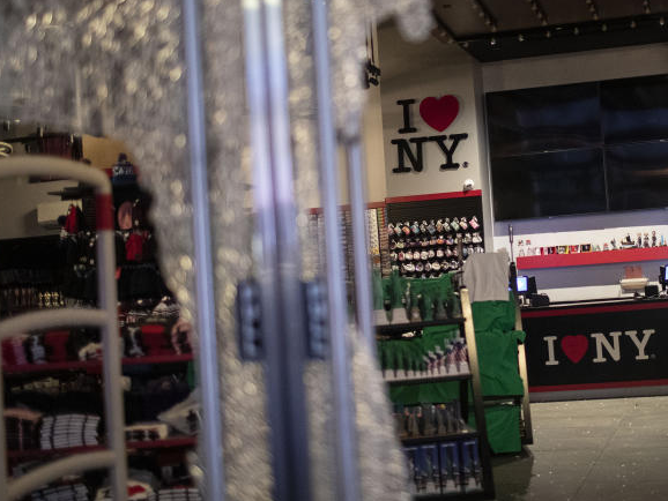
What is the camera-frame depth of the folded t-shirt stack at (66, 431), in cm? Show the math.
Edge pixels: (38, 433), (98, 428)
Actual size across the line of sight: about 22.9 cm
Size in the image = sqrt((98 - 38)^2 + (433 - 428)^2) = 60 px
Focal length: about 930 px
Distance = focal length * actual size / size in the image = 930 * 22.9 / 60 = 354.9 cm
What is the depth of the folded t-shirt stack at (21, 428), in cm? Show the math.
Edge pixels: (23, 407), (23, 450)
Actual size across the line of sight: about 16.5 cm
Size in the image = 450 - 407 = 43 px
Distance = focal length * actual size / size in the image = 930 * 16.5 / 43 = 356.9 cm
